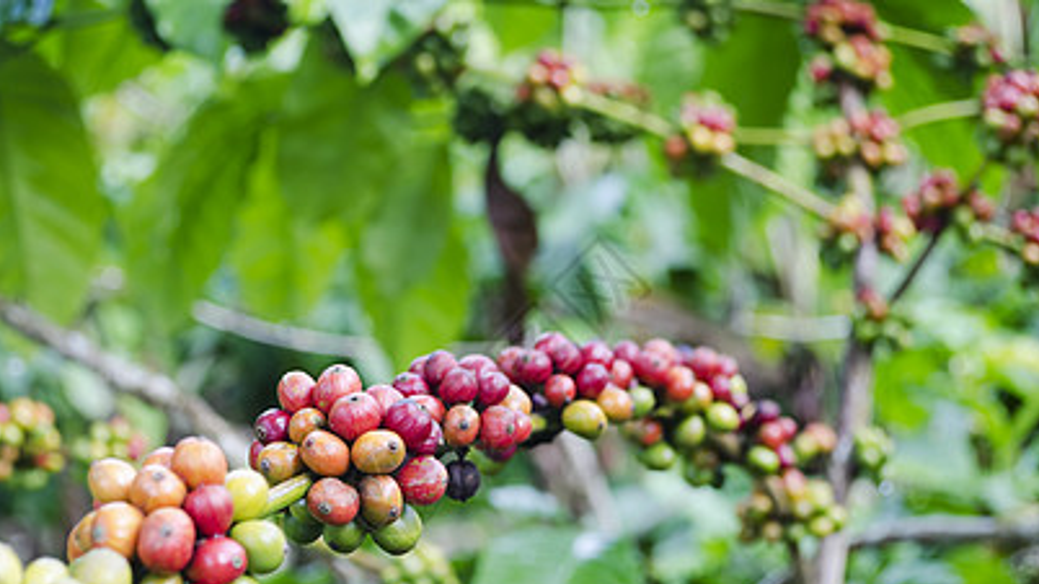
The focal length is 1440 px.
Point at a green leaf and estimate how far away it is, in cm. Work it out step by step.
Location: (29, 192)
Opposite edges: (21, 55), (37, 308)
Size in the image = √((37 - 21)² + (308 - 55)²) = 254 px
Actual size ≈ 10.5 cm
Depth = focal length · actual size / size in the image = 1440 · 10.5 / 254 = 59.5 cm
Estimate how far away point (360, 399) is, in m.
0.312
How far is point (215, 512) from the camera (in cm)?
29.5
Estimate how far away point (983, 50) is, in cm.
52.8
